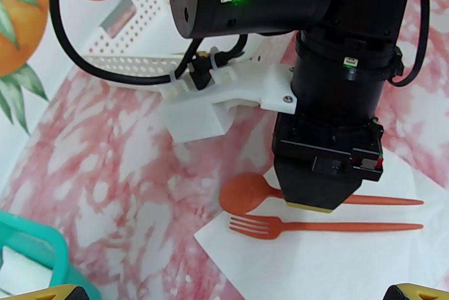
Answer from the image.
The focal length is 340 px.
Compared with panning left, does panning the camera right carry more or less chance of the napkin at (316,286) blocking the middle of the view? -> more
If a marble started at the napkin at (316,286) and rolled straight toward the left edge of the photo, would it cross the photo's centre line? -> yes
